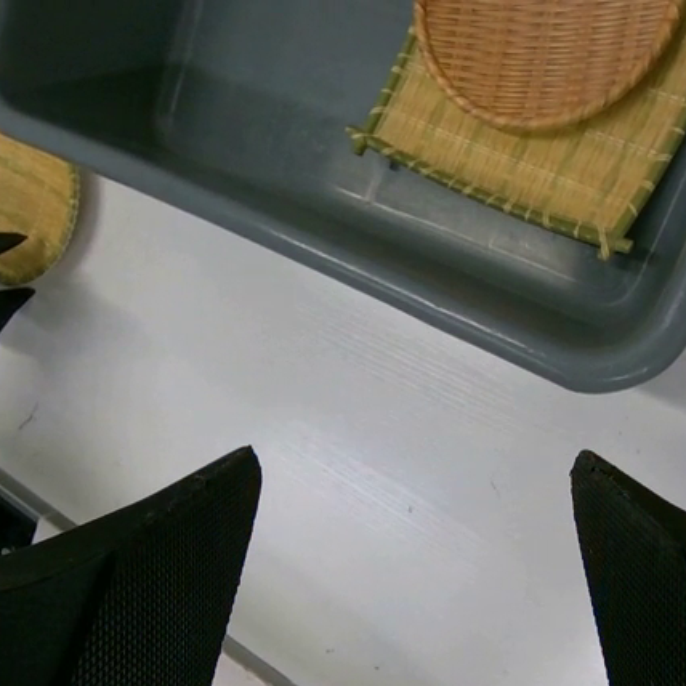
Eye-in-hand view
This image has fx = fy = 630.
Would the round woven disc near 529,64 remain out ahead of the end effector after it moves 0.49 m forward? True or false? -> False.
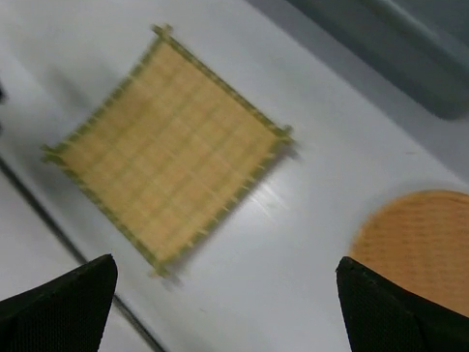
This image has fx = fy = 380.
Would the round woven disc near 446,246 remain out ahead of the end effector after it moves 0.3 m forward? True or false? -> False.
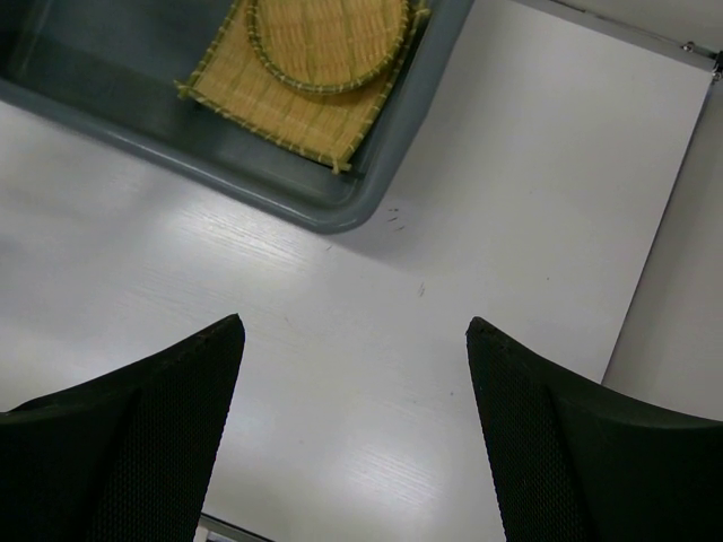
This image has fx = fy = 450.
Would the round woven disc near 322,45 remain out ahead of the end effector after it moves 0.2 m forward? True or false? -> True.
